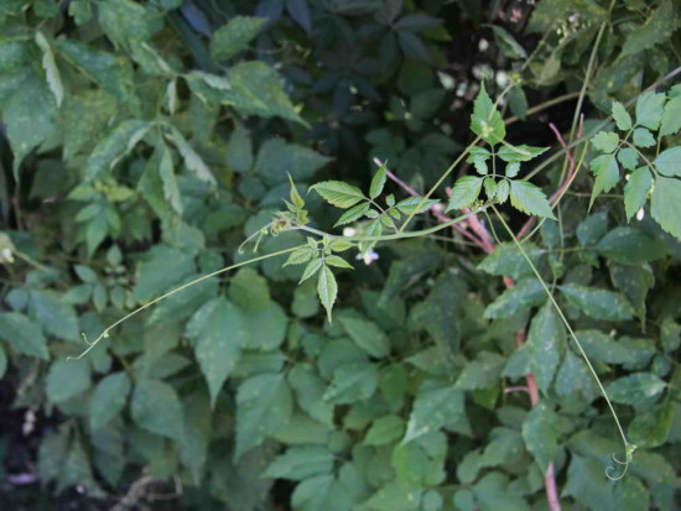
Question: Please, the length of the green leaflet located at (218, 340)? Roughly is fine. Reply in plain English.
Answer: Roughly 5 centimeters at its longest.

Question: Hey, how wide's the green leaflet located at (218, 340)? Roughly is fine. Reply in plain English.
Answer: 3 centimeters

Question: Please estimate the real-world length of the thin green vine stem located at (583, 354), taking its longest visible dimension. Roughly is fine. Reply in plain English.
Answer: Looks like 12 centimeters.

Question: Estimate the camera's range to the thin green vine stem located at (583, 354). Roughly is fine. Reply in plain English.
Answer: Maybe 49 centimeters.

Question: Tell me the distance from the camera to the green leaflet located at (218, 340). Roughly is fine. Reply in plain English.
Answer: Around 63 centimeters.

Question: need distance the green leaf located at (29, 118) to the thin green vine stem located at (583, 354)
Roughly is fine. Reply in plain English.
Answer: About 28 centimeters, straight-line.

